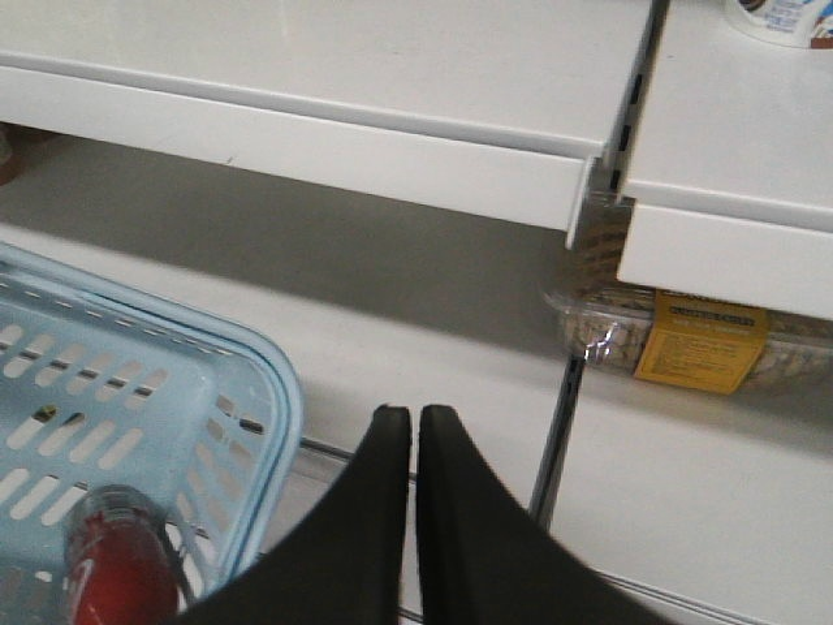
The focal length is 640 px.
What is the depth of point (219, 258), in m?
0.670
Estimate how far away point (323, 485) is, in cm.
50.9
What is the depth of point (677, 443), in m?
0.486
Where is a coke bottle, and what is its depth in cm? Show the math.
Location: (120, 564)
Endpoints: (64, 554), (176, 554)
Size in pixels = 176 - 64 = 112 px
Actual size: about 6.1 cm
Depth = focal length * actual size / size in pixels = 640 * 6.1 / 112 = 34.9 cm
